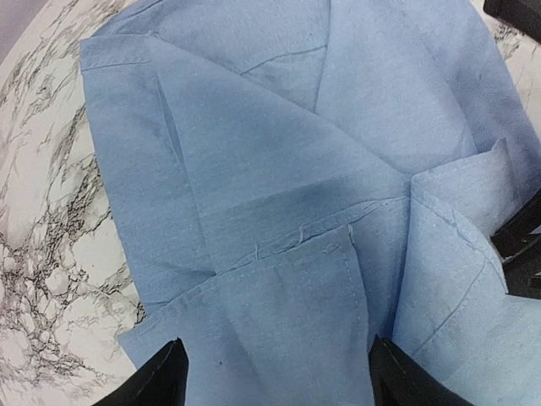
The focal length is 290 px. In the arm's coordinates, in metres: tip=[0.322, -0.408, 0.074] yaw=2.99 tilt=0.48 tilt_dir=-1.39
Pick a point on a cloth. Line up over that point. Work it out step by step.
Cloth: pixel (301, 154)
Where the gripper would land: (293, 317)
Error right in the image ≈ 0.006 m
Error up in the image ≈ 0.079 m
Image right, in the arm's axes = (cos(yaw), sin(yaw)) = (cos(2.99), sin(2.99)) = (-0.989, 0.151)
Image up, in the arm's axes = (-sin(yaw), cos(yaw)) = (-0.151, -0.989)
Move = error right · image right + error up · image up = 0.006 · (-0.989, 0.151) + 0.079 · (-0.151, -0.989) = (-0.018, -0.077) m
Target = tip + move = (0.322, -0.408) + (-0.018, -0.077) = (0.304, -0.485) m
Length of the move = √((-0.018)² + (-0.077)²) = 0.079 m
Lined up before moving (within 0.02 m)? 0.079 ≥ 0.02, so no
